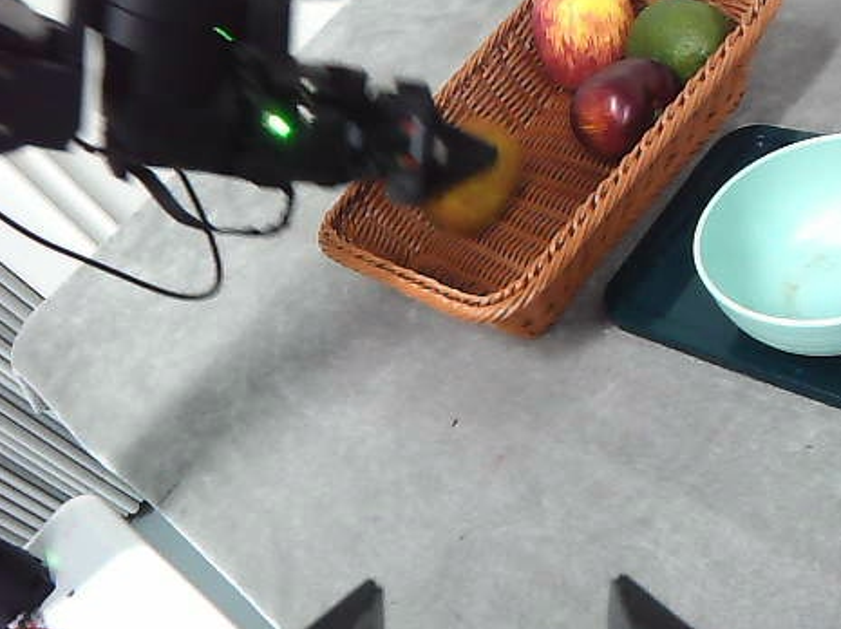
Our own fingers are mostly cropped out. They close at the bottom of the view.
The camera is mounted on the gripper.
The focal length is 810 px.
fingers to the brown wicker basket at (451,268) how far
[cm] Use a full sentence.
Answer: The brown wicker basket is located 44 cm from the end effector's fingertips.
